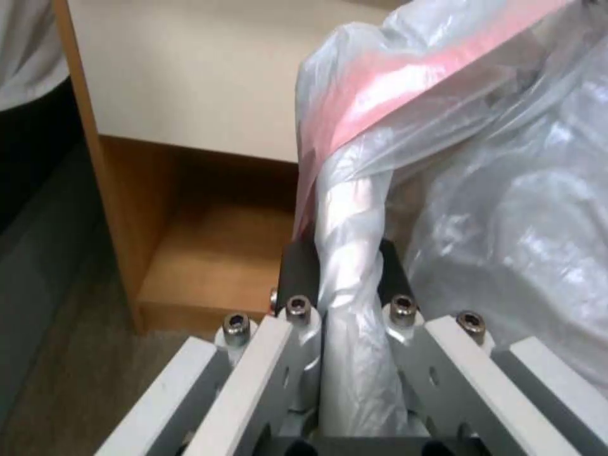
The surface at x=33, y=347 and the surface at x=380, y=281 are 0.554 meters apart.
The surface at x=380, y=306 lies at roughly 0.103 meters from the camera.
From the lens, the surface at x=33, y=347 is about 0.448 meters away.
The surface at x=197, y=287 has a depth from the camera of 0.505 meters.
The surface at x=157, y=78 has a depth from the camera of 0.292 meters.
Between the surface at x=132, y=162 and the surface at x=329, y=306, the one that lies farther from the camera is the surface at x=132, y=162.
